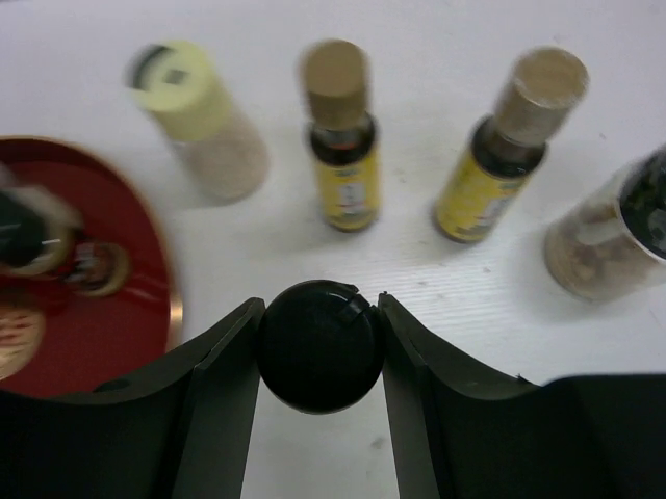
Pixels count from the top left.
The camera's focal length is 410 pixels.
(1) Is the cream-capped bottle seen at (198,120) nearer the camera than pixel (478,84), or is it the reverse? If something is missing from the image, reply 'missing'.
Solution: the cream-capped bottle seen at (198,120)
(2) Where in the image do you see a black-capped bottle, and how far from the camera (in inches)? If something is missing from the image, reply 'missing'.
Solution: (317,348), 5.0 inches
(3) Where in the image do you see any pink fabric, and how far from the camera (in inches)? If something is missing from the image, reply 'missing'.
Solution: missing
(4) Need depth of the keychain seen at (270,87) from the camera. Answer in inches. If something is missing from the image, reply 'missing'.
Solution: missing
